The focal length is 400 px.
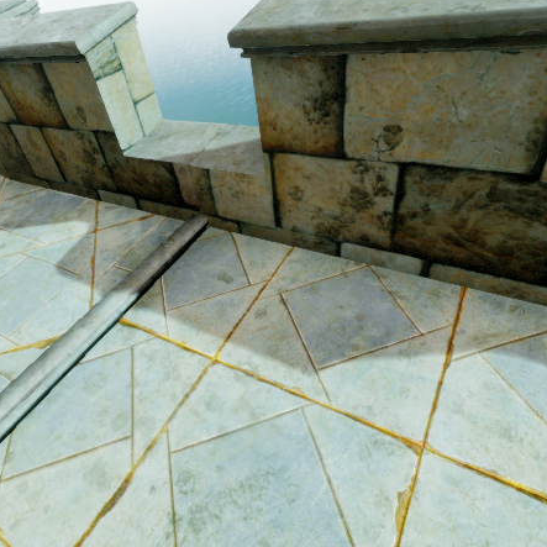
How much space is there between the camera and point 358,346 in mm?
2292

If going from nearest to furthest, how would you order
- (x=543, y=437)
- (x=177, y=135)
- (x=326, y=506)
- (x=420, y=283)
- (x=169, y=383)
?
(x=326, y=506)
(x=543, y=437)
(x=169, y=383)
(x=420, y=283)
(x=177, y=135)

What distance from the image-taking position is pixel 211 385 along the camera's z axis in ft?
7.15

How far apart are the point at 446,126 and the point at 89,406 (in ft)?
7.80

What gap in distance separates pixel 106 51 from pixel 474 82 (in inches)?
100

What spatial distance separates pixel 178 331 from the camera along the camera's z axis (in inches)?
98.3

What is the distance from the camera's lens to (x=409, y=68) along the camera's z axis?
6.24 feet

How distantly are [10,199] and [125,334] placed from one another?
2891mm

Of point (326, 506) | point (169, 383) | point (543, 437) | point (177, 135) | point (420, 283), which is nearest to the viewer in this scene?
point (326, 506)

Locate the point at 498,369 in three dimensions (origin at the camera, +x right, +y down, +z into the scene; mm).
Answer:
(1111, 483, 2116)

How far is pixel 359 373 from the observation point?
2.16 meters

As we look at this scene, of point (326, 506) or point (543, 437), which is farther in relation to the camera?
point (543, 437)

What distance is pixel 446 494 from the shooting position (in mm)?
1713

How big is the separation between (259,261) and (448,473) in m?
1.72

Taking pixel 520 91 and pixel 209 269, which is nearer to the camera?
pixel 520 91

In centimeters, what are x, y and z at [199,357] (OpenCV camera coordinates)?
(-45, 50, 233)

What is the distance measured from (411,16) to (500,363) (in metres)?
1.69

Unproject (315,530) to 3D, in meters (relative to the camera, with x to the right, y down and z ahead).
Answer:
(0.16, 1.04, 1.64)

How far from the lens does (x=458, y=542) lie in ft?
5.21

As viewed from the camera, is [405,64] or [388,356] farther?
[388,356]

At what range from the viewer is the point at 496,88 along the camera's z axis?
1.81m

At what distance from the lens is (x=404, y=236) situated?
251 centimetres

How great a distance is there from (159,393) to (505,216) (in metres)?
2.06
